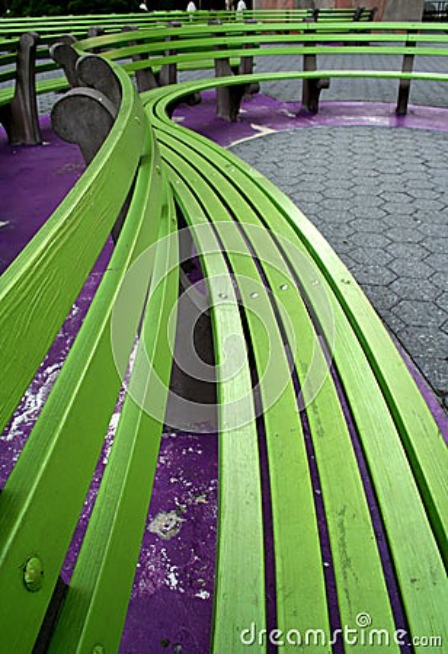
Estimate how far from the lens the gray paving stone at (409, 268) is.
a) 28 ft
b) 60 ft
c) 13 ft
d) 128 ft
c

